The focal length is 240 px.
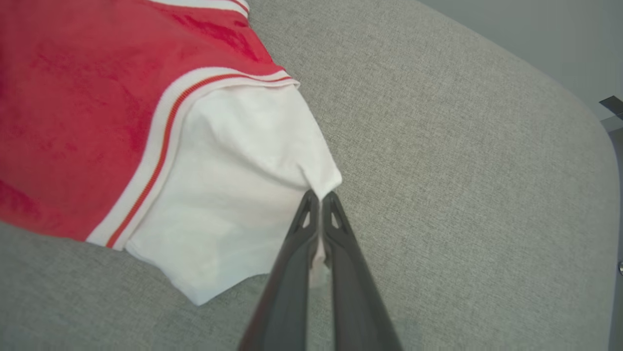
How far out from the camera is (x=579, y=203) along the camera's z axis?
0.19 m

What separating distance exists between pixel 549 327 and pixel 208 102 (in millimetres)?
270

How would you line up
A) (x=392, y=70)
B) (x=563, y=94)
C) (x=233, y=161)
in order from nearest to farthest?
(x=233, y=161)
(x=392, y=70)
(x=563, y=94)

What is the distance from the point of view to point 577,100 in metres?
0.23

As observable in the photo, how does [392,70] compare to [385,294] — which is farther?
[392,70]

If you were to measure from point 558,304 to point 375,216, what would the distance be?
158 millimetres

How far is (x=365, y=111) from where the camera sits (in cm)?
17.2

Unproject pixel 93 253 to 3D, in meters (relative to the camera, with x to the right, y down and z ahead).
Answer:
(-0.121, 0.044, 0.128)

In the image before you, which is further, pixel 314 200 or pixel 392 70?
pixel 392 70

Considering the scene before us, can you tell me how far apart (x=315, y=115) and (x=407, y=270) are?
0.386 ft

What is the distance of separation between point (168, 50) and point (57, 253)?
0.423 ft

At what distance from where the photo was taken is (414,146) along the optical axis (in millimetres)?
172

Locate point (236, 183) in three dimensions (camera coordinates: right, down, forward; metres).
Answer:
(-0.036, 0.004, 0.117)

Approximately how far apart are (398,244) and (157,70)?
176 millimetres

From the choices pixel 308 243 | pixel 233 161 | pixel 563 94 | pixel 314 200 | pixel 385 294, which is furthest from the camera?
pixel 563 94

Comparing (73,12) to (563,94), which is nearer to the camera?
(73,12)

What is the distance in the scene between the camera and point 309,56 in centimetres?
17.6

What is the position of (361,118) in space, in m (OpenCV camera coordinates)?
(0.036, -0.040, 0.170)

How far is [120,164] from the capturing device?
4.85 inches

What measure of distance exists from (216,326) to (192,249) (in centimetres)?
4.6

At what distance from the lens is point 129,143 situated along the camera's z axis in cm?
12.6

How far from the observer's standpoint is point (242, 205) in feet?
0.39

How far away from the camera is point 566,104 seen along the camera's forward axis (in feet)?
0.72
